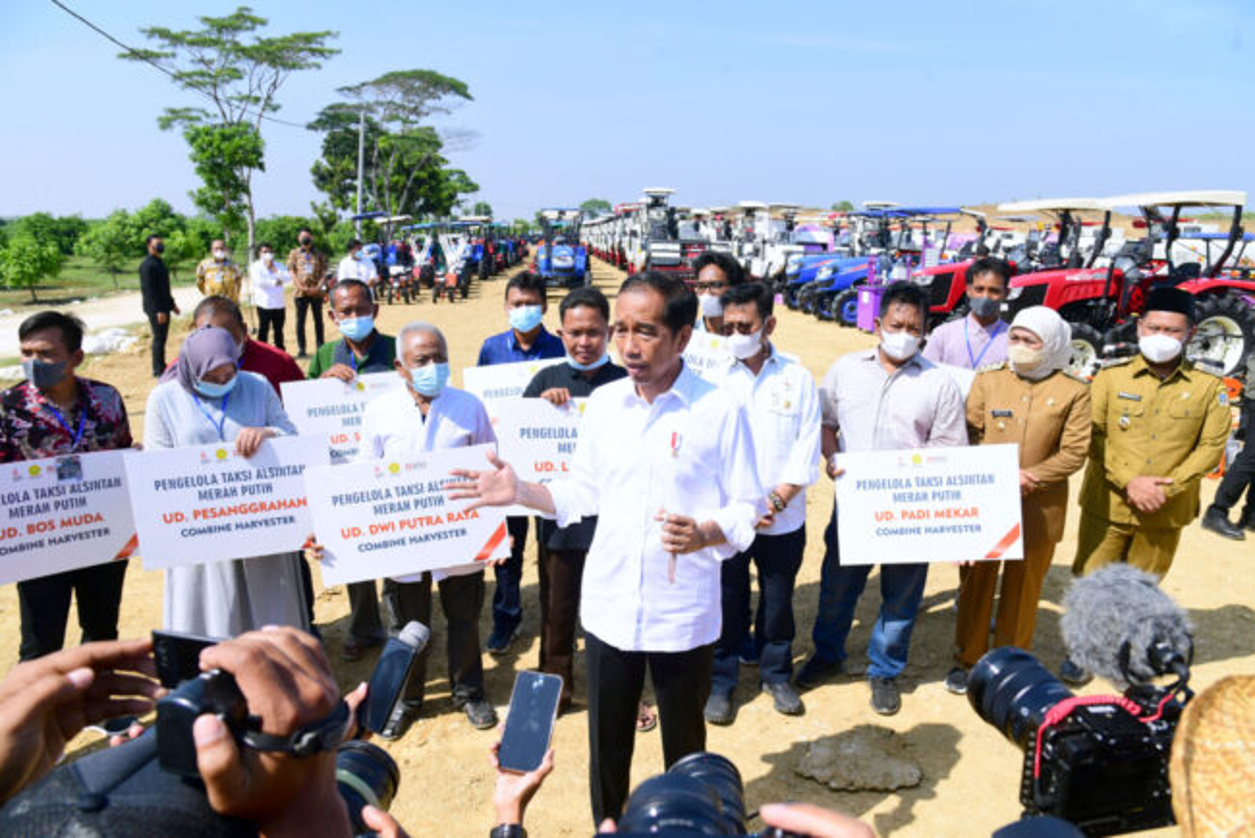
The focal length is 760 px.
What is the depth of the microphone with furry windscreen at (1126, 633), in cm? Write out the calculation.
Edge pixels: (1060, 625), (1193, 626)
True span ≈ 28.4 cm
Span in pixels = √((1193 − 1060)² + (626 − 625)²) = 133 px
Distance from the camera = focal length × true span / span in pixels = 760 × 28.4 / 133 = 162.3 cm
